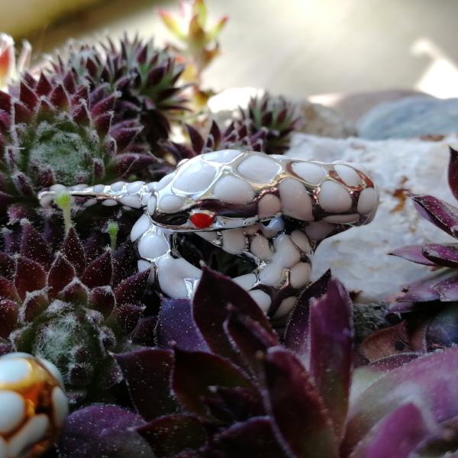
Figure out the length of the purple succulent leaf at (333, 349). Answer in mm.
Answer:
17 mm
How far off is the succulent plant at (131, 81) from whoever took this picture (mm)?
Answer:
146 mm
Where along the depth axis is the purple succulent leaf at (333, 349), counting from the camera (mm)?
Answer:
92 mm
